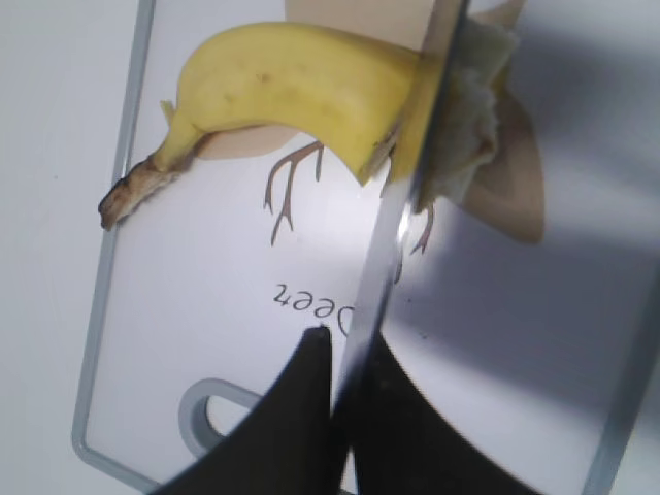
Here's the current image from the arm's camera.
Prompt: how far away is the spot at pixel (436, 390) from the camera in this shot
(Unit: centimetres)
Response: I'd say 19.4 cm.

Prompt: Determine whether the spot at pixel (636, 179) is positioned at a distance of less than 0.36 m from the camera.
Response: Yes.

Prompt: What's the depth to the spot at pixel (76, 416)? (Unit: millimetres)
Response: Around 261 mm.

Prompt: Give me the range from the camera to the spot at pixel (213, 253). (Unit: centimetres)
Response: 22.3 cm or so.

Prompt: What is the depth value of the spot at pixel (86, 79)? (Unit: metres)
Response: That's 0.239 m.

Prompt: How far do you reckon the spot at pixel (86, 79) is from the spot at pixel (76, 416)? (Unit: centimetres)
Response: My estimate is 16.7 cm.

